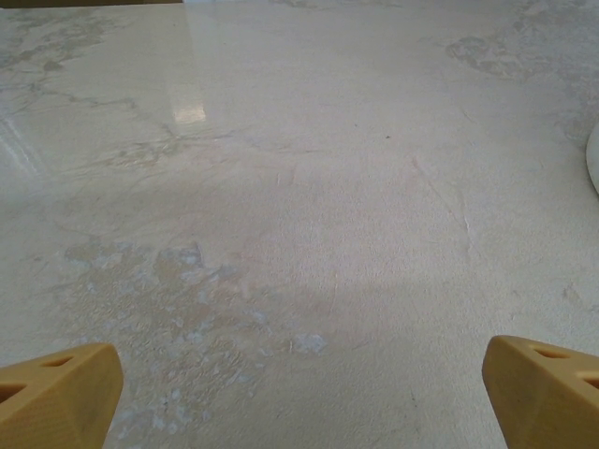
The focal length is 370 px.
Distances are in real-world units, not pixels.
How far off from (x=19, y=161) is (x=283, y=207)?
18.1cm

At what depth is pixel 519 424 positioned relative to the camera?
8.0 cm

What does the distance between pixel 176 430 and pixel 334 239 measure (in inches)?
4.59

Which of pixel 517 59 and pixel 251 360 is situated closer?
pixel 251 360

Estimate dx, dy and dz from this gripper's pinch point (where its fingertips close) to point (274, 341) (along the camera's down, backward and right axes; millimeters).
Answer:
(20, -72, -10)

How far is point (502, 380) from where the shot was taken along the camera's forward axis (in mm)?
86

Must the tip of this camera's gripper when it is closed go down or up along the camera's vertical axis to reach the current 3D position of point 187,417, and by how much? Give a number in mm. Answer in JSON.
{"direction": "down", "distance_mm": 44}

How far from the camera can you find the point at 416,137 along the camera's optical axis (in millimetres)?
261

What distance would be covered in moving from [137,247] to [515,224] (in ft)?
0.707

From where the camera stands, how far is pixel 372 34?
1.198 feet

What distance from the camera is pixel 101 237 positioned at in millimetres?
202

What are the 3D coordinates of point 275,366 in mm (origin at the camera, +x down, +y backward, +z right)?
(63, -159, -9)

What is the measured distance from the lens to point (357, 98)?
29.1cm

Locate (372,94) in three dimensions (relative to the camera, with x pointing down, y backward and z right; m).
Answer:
(-0.103, -0.295, 0.062)

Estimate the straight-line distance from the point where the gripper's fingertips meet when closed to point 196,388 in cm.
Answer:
8.1

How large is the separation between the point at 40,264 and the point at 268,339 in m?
0.128

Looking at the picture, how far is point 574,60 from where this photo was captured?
1.102 ft

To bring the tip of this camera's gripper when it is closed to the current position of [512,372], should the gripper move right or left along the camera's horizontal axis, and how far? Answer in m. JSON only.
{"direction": "right", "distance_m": 0.048}

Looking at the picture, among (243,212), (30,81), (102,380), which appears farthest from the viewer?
(30,81)

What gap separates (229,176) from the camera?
0.233 m

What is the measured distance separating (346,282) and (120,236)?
0.127 meters

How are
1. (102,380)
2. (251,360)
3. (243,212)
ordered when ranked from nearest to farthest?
(102,380) → (251,360) → (243,212)

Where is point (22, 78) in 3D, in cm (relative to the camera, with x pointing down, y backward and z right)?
(-12.2, -30.5, -23.1)

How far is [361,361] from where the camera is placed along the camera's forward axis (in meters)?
0.161

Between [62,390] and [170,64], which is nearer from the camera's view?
[62,390]

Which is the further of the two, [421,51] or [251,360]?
[421,51]

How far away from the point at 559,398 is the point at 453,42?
0.371 metres
